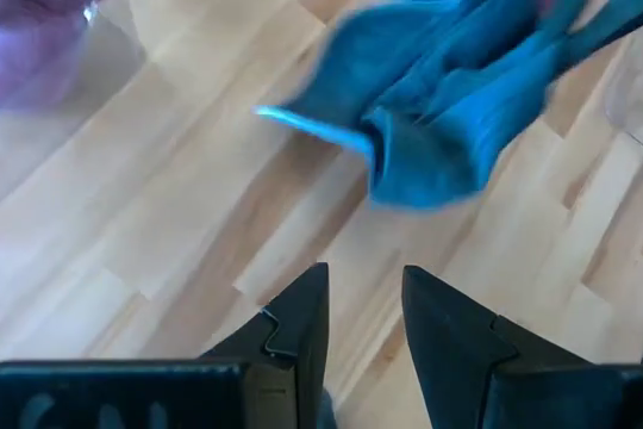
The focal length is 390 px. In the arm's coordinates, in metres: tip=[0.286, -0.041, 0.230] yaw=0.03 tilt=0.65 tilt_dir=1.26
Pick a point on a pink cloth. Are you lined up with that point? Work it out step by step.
Pink cloth: pixel (19, 36)
Where the gripper would land if lowered vertically: (285, 308)
Offset right in the image ≈ -0.181 m
Offset up in the image ≈ 0.162 m
Image right, in the arm's axes = (cos(yaw), sin(yaw)) = (cos(0.03), sin(0.03)) = (1.000, 0.030)
Image up, in the arm's axes = (-sin(yaw), cos(yaw)) = (-0.030, 1.000)
Move = offset right × image right + offset up × image up = -0.181 × (1.000, 0.030) + 0.162 × (-0.030, 1.000) = (-0.186, 0.157) m
Goal = tip + move = (0.286, -0.041) + (-0.186, 0.157) = (0.100, 0.116) m
Distance to move = √((-0.186)² + 0.157²) = 0.243 m
Lined up (within 0.02 m)? 0.243 ≥ 0.02, so no
